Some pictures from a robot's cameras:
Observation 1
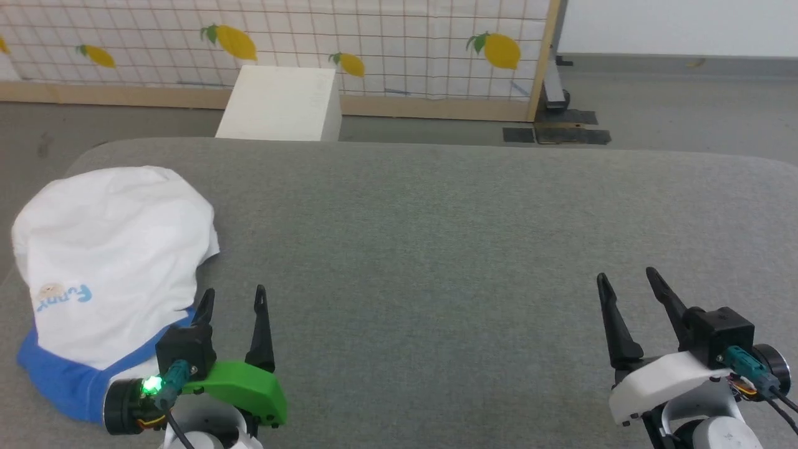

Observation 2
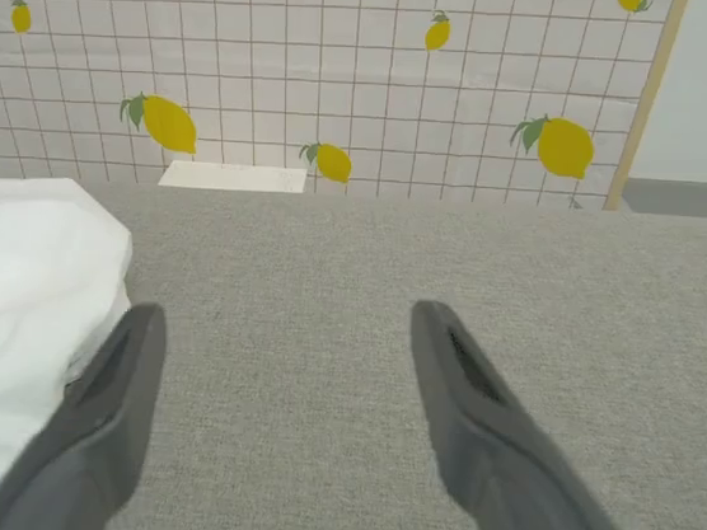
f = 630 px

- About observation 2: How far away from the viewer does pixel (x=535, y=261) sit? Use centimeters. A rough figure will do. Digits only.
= 39
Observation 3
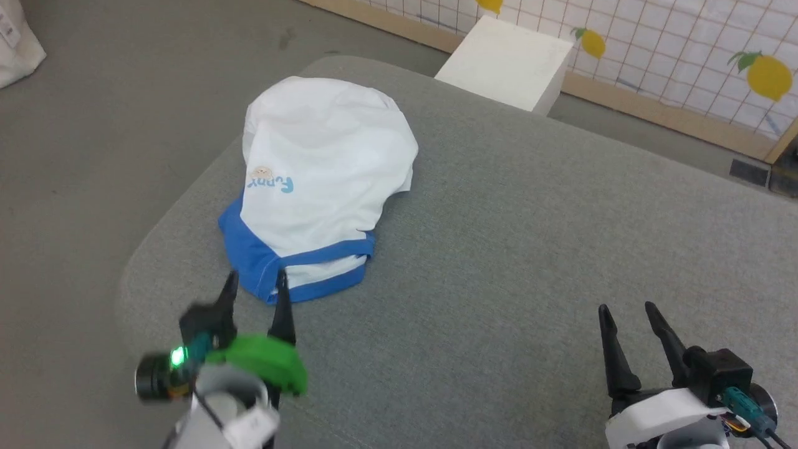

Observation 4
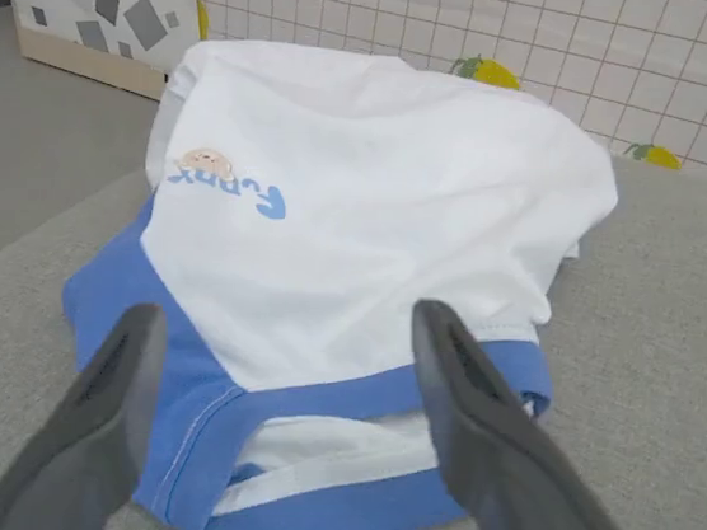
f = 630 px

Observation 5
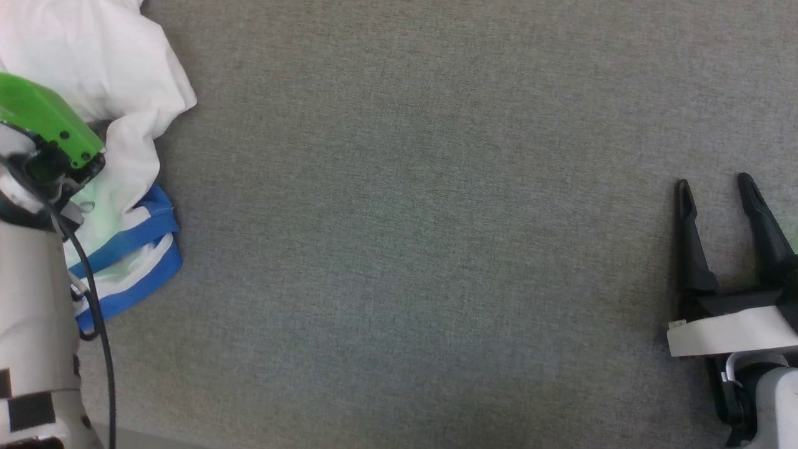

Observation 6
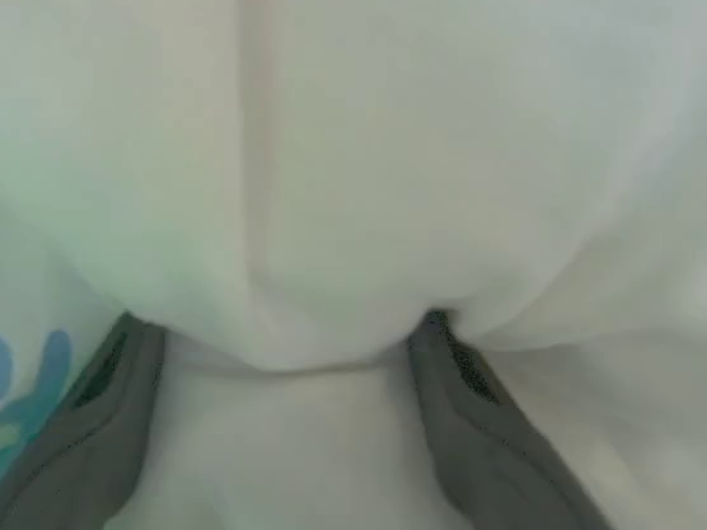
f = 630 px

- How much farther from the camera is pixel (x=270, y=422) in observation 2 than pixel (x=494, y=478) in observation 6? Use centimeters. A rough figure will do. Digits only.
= 18
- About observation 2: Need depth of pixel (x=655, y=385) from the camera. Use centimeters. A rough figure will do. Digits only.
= 30
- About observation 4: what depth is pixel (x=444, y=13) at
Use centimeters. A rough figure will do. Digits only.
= 98
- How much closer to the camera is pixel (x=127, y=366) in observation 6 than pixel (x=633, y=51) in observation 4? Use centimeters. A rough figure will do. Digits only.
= 82
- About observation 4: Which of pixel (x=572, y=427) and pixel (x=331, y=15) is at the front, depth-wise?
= pixel (x=572, y=427)
